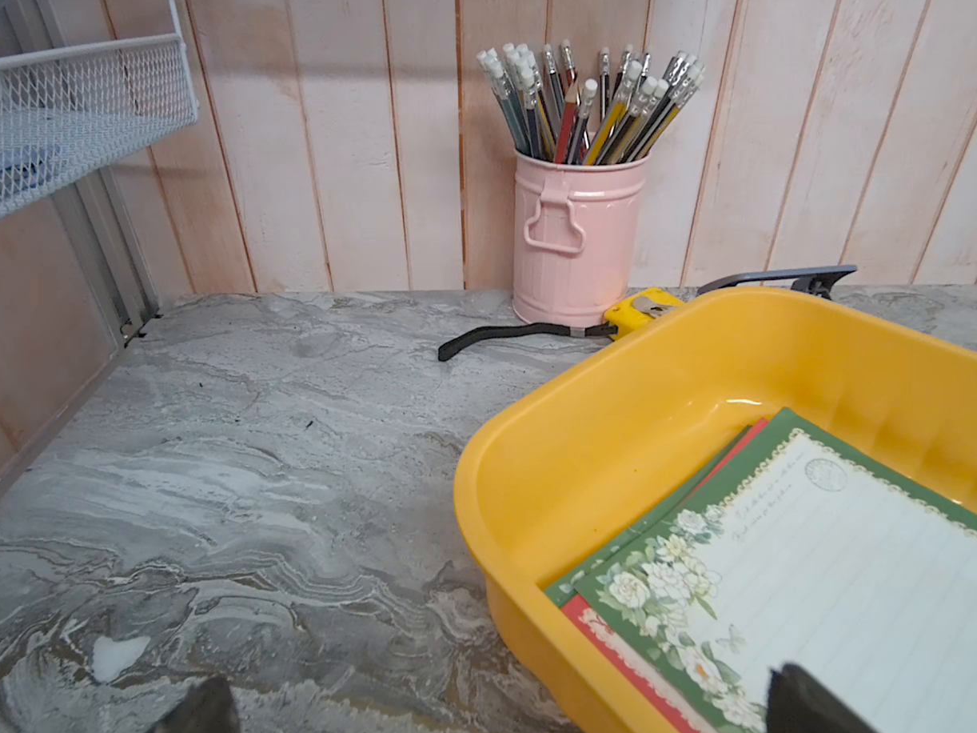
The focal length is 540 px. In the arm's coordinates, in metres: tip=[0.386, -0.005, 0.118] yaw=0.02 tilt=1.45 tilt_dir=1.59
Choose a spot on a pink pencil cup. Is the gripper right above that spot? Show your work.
Pink pencil cup: at (574, 237)
Spot straight below the gripper: below the picture
Error right in the picture ≈ 0.048 m
Error up in the picture ≈ 0.296 m
Picture right, in the arm's axes = (cos(yaw), sin(yaw)) = (cos(0.02), sin(0.02)) = (1.000, 0.020)
Picture up, in the arm's axes = (-sin(yaw), cos(yaw)) = (-0.020, 1.000)
Move = error right * picture right + error up * picture up = 0.048 * (1.000, 0.020) + 0.296 * (-0.020, 1.000) = (0.042, 0.297) m
Target = tip + move = (0.386, -0.005) + (0.042, 0.297) = (0.428, 0.292) m
Length of the move = sqrt(0.042^2 + 0.297^2) = 0.300 m
Lined up (within 0.02 m)? 0.300 >= 0.02, so no
